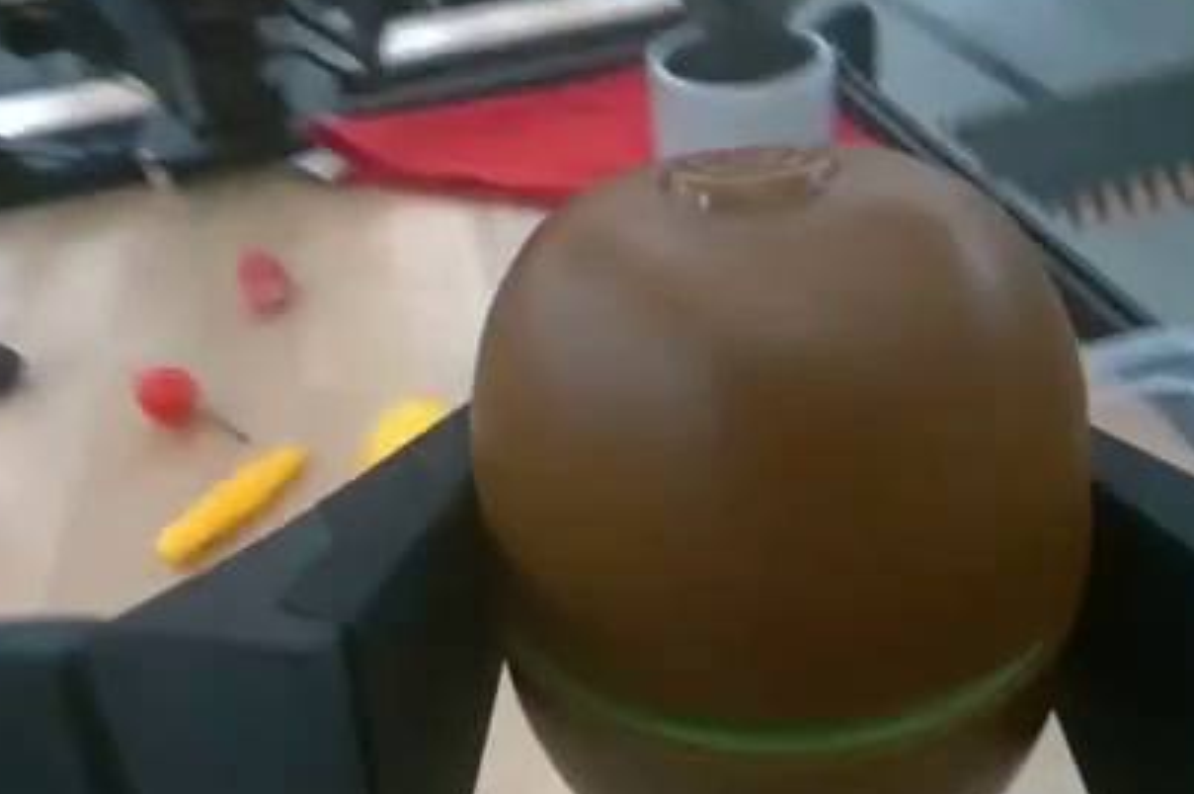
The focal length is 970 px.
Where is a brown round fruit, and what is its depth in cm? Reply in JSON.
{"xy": [786, 466], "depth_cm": 6.7}
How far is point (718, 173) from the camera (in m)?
0.086
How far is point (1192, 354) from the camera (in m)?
0.321
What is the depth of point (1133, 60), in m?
2.447
